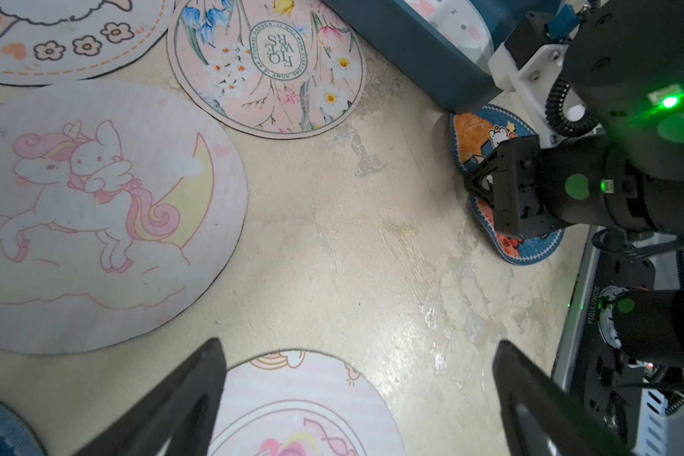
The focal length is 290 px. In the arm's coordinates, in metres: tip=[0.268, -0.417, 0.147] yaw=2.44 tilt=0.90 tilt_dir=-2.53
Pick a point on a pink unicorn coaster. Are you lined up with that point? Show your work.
Pink unicorn coaster: pixel (298, 410)
Going straight down, the gripper lands at: (313, 335)
Gap right in the picture ≈ -0.008 m
Gap up in the picture ≈ -0.042 m
Picture right, in the arm's axes = (cos(yaw), sin(yaw)) = (cos(2.44), sin(2.44)) = (-0.764, 0.645)
Picture up, in the arm's axes = (-sin(yaw), cos(yaw)) = (-0.645, -0.764)
Move = gap right * picture right + gap up * picture up = -0.008 * (-0.764, 0.645) + (-0.042) * (-0.645, -0.764) = (0.033, 0.027) m
Goal = tip + move = (0.268, -0.417) + (0.033, 0.027) = (0.301, -0.390) m
Distance to move = sqrt(0.033^2 + 0.027^2) = 0.043 m
Lined up (within 0.02 m)? 0.043 >= 0.02, so no
